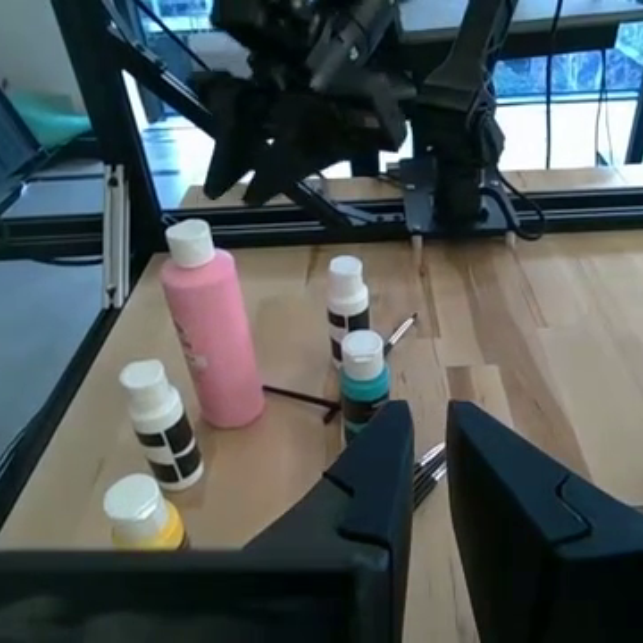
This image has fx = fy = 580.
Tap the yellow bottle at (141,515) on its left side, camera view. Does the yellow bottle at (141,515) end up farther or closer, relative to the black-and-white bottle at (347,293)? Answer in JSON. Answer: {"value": "closer"}
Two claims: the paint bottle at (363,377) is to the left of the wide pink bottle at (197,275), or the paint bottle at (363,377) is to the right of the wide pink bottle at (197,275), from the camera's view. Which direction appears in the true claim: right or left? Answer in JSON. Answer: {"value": "right"}
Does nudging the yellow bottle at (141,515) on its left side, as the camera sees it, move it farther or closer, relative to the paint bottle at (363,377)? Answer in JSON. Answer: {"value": "closer"}
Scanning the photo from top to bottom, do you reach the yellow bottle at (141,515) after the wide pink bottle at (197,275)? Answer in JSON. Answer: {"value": "yes"}
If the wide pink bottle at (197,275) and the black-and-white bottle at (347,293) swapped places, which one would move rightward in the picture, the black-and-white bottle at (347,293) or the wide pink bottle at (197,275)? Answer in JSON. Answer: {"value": "the wide pink bottle"}
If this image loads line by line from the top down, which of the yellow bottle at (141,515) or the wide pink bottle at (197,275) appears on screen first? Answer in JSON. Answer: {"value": "the wide pink bottle"}
